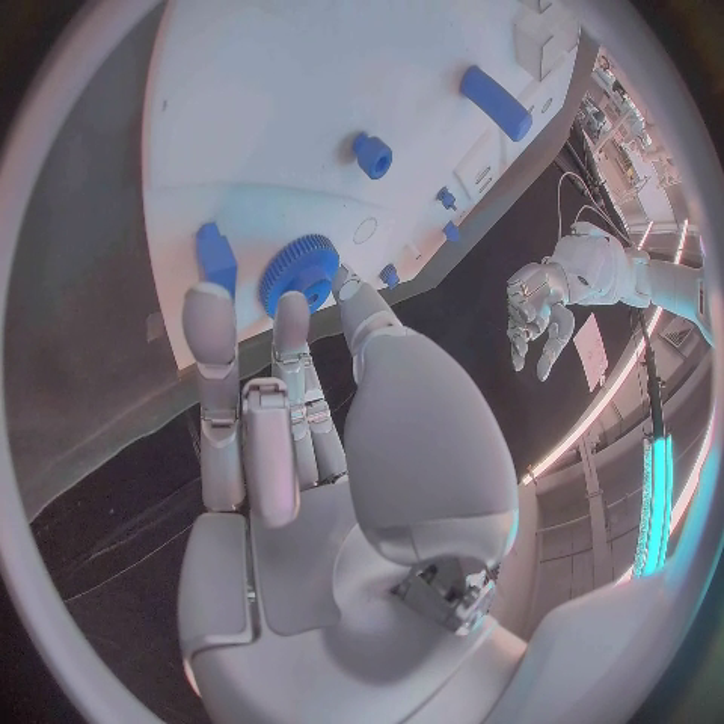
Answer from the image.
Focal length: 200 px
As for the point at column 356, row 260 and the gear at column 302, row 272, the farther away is the point at column 356, row 260.
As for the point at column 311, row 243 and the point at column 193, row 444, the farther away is the point at column 193, row 444.
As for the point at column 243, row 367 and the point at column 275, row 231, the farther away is the point at column 243, row 367.
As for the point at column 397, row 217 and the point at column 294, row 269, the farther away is the point at column 397, row 217.
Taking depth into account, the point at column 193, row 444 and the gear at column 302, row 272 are 64.4 centimeters apart.
